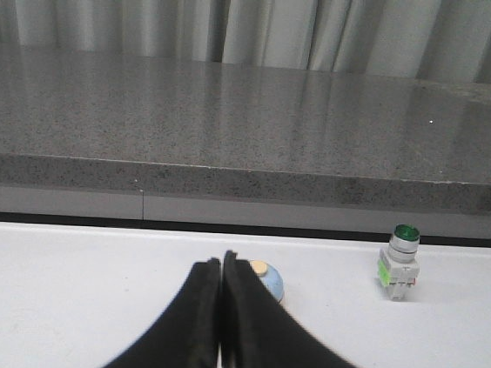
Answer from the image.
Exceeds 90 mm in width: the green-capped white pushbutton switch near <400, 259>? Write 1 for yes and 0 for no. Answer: 0
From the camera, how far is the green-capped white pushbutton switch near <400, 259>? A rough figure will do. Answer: 18 in
